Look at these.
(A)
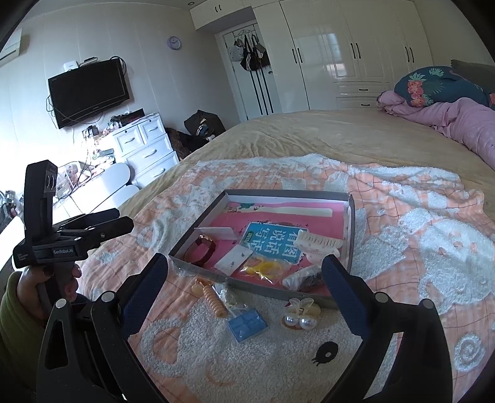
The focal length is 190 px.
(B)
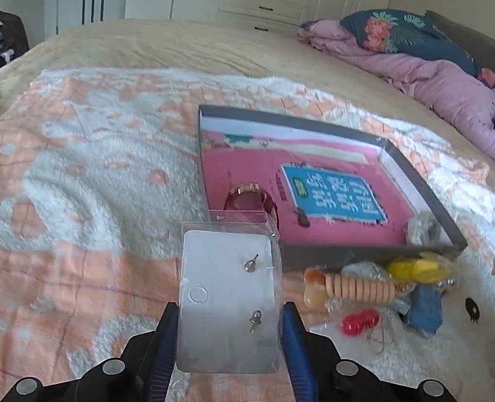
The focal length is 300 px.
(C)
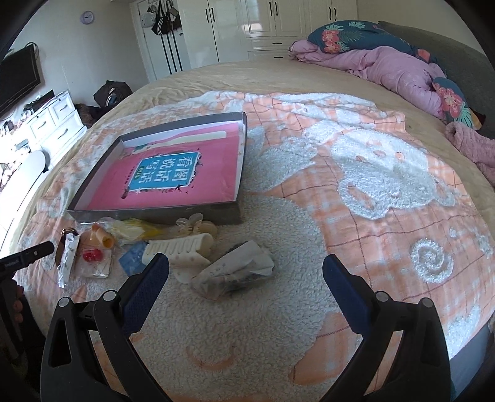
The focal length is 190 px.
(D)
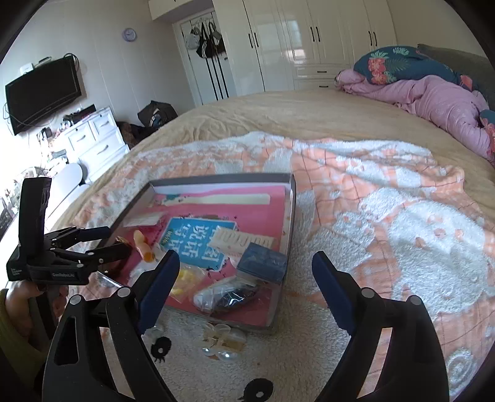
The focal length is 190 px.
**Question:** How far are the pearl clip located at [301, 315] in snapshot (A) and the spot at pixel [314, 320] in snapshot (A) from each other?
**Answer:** About 18 mm

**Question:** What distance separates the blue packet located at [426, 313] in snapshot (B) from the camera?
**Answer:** About 207 mm

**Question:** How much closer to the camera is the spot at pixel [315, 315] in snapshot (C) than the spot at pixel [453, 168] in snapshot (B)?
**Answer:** 401 mm

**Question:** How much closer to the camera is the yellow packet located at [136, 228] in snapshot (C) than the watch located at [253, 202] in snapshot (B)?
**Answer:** 106 mm

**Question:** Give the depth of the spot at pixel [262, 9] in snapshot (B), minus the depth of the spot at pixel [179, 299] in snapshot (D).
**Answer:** 2076 mm

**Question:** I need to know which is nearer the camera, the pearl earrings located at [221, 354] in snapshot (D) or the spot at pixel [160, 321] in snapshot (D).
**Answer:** The pearl earrings located at [221, 354] in snapshot (D)

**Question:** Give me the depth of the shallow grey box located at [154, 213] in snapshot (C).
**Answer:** About 202 mm

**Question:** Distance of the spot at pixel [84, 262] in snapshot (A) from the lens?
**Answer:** About 390 mm

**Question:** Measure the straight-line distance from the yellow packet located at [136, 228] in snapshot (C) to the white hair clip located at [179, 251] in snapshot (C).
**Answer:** About 53 mm

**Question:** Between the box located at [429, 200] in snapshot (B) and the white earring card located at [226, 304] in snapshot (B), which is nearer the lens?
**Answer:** The white earring card

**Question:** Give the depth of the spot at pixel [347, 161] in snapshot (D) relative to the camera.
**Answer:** About 316 mm

